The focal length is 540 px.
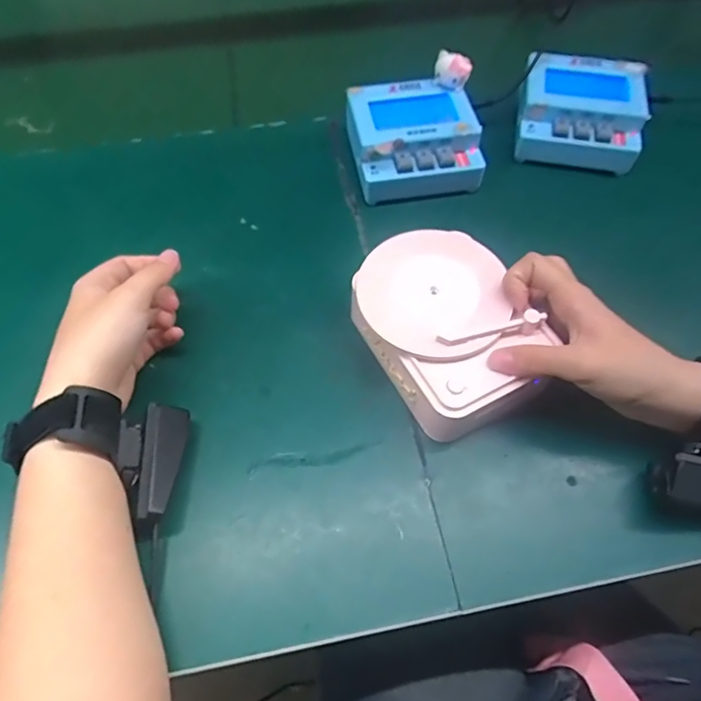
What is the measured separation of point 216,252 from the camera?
43.3cm

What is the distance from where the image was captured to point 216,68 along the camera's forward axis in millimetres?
604

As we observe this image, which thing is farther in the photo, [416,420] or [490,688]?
[490,688]

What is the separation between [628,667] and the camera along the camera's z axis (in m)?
0.39

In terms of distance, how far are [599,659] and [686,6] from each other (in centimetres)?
79.5

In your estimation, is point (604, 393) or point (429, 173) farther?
point (429, 173)

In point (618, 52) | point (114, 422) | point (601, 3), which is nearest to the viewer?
point (114, 422)

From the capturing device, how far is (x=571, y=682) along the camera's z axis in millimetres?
379

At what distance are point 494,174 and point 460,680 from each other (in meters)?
0.41

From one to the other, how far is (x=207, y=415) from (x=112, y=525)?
96 mm

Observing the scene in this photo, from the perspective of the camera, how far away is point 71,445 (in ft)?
0.91

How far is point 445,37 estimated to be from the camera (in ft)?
2.25

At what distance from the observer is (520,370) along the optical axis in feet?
1.05

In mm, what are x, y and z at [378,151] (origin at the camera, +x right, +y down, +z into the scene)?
(22, -157, 423)

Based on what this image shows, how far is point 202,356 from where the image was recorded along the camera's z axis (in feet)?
1.27

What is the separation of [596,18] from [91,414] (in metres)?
0.74

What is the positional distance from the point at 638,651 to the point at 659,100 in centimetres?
45.8

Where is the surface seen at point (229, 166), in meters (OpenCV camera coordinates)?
(-0.108, -0.164, 0.478)

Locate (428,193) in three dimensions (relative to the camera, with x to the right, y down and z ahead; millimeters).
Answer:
(67, -134, 457)

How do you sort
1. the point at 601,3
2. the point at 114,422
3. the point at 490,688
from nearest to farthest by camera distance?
the point at 114,422 < the point at 490,688 < the point at 601,3

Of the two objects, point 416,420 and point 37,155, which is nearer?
point 416,420

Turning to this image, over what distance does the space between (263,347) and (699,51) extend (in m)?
0.59

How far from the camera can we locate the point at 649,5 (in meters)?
0.68
